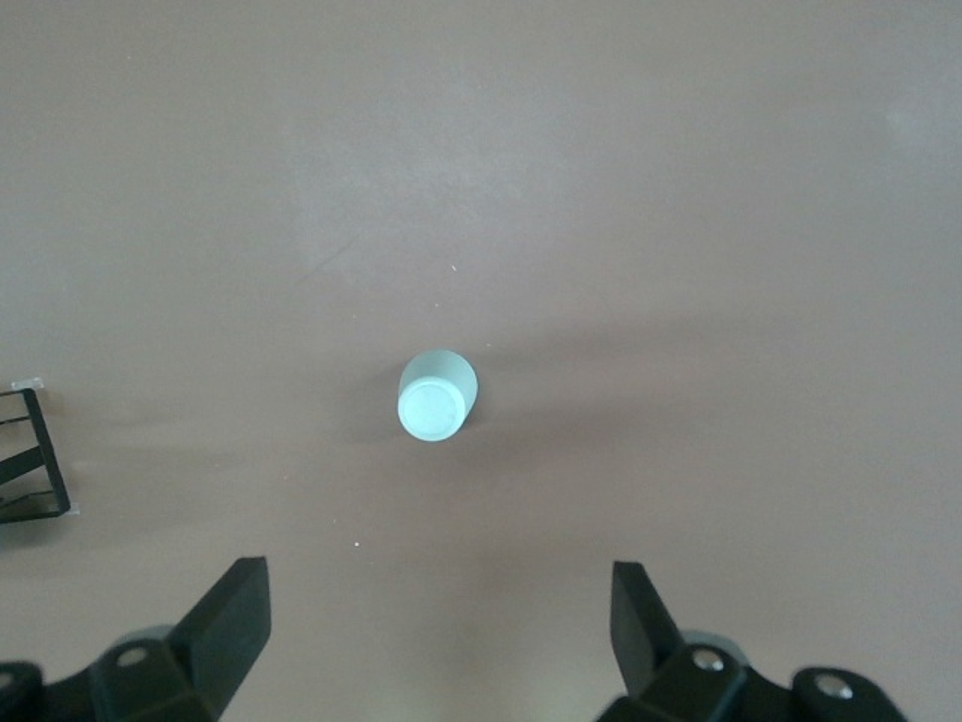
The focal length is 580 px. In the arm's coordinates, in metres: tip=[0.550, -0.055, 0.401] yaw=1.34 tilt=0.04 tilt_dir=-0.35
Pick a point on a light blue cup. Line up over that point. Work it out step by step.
Light blue cup: at (439, 382)
Spot straight below the gripper: (471, 358)
Error right in the picture: about -0.025 m
Error up in the picture: about -0.007 m
Picture right, in the arm's axes = (cos(yaw), sin(yaw)) = (cos(1.34), sin(1.34)) = (0.229, 0.973)
Picture up, in the arm's axes = (-sin(yaw), cos(yaw)) = (-0.973, 0.229)
Move = error right * picture right + error up * picture up = -0.025 * (0.229, 0.973) + (-0.007) * (-0.973, 0.229) = (0.001, -0.026) m
Target = tip + move = (0.550, -0.055) + (0.001, -0.026) = (0.551, -0.081) m
Distance to move = sqrt(0.001^2 + (-0.026)^2) = 0.026 m
Lined up before the move (within 0.02 m)? 0.026 >= 0.02, so no
